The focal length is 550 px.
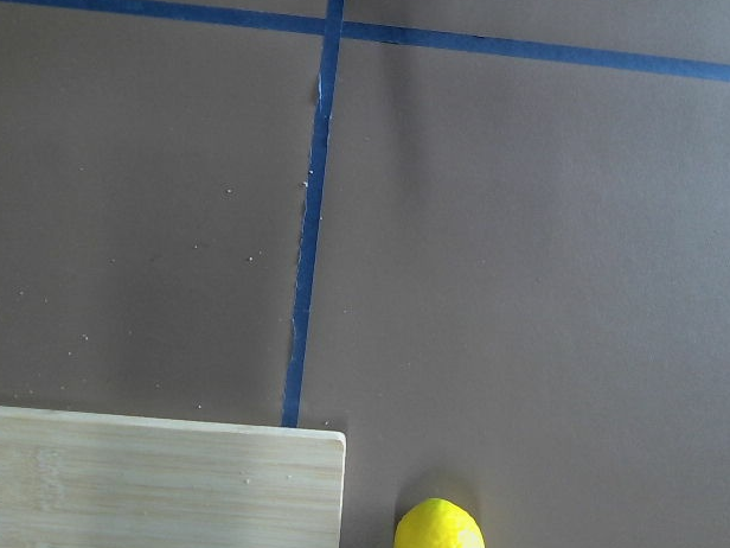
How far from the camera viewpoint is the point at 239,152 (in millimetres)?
337

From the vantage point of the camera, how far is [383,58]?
337 mm

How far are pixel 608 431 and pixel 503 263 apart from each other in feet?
0.406

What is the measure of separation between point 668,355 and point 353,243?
209 millimetres

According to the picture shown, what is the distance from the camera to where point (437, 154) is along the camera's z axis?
33.8cm

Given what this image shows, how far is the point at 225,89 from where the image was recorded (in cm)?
33.6

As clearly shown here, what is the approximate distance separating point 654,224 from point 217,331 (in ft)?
0.916

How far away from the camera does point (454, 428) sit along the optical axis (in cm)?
34.1

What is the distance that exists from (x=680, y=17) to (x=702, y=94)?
50 millimetres

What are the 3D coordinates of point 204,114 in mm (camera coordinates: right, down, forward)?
(-99, -98, 336)

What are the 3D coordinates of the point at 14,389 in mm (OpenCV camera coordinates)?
(-216, 71, 337)

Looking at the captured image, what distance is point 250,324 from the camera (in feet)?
1.111

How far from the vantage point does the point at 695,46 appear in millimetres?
340

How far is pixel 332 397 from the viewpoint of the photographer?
0.340 m

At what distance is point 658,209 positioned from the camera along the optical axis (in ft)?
1.118

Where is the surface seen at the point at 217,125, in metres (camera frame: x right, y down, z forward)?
(-0.091, -0.091, 0.337)

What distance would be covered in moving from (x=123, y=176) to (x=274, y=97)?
10.4 centimetres

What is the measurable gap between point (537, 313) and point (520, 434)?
0.250 ft
